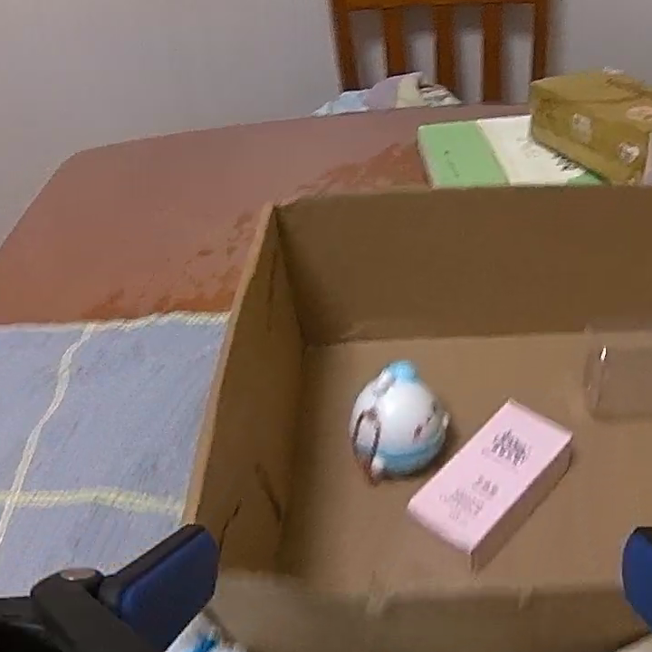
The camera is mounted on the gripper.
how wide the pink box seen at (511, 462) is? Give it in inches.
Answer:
1.7 in
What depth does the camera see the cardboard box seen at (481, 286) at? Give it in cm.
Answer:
38.3 cm
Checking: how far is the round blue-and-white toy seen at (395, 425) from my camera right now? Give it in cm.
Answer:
31.4 cm
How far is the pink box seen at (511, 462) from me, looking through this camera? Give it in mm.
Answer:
312 mm
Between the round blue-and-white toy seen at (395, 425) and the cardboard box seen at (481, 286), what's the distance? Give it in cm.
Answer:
11.1 cm
